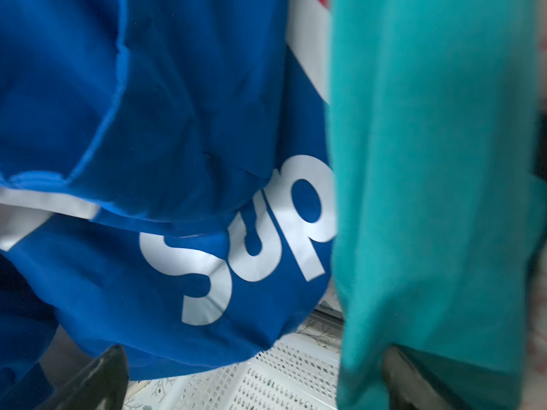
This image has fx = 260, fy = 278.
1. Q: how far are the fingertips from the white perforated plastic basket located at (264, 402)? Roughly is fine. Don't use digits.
Four hundred forty-nine millimetres.
